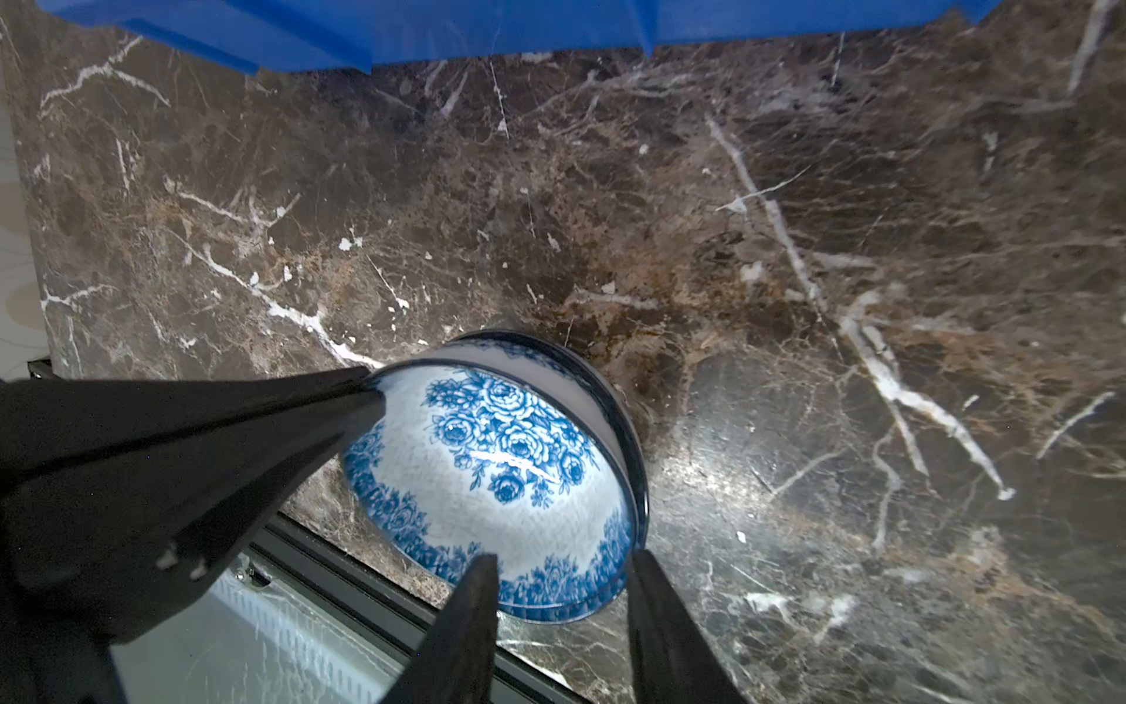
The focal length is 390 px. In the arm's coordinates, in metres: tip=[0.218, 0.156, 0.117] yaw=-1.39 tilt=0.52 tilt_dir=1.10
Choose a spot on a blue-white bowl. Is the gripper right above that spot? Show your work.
Blue-white bowl: at (498, 460)
Going straight down, the gripper lands at: (650, 424)
Offset right in the picture ≈ -0.059 m
Offset up in the picture ≈ -0.010 m
Picture right, in the arm's axes = (cos(yaw), sin(yaw)) = (cos(-1.39), sin(-1.39)) = (0.180, -0.984)
Picture up, in the arm's axes = (-sin(yaw), cos(yaw)) = (0.984, 0.180)
Move = offset right × picture right + offset up × picture up = -0.059 × (0.180, -0.984) + (-0.010) × (0.984, 0.180) = (-0.020, 0.056) m
Goal = tip + move = (0.218, 0.156) + (-0.020, 0.056) = (0.198, 0.212) m
Length of the move = √((-0.020)² + 0.056²) = 0.059 m
Lined up (within 0.02 m)? 0.059 ≥ 0.02, so no
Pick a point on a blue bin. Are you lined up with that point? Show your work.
Blue bin: at (334, 27)
Going straight down, the gripper lands at: (650, 424)
Offset right in the picture ≈ -0.136 m
Offset up in the picture ≈ 0.169 m
Picture right, in the arm's axes = (cos(yaw), sin(yaw)) = (cos(-1.39), sin(-1.39)) = (0.180, -0.984)
Picture up, in the arm's axes = (-sin(yaw), cos(yaw)) = (0.984, 0.180)
Move = offset right × picture right + offset up × picture up = -0.136 × (0.180, -0.984) + 0.169 × (0.984, 0.180) = (0.142, 0.164) m
Goal = tip + move = (0.218, 0.156) + (0.142, 0.164) = (0.360, 0.320) m
Length of the move = √(0.142² + 0.164²) = 0.217 m
Lined up (within 0.02 m)? 0.217 ≥ 0.02, so no
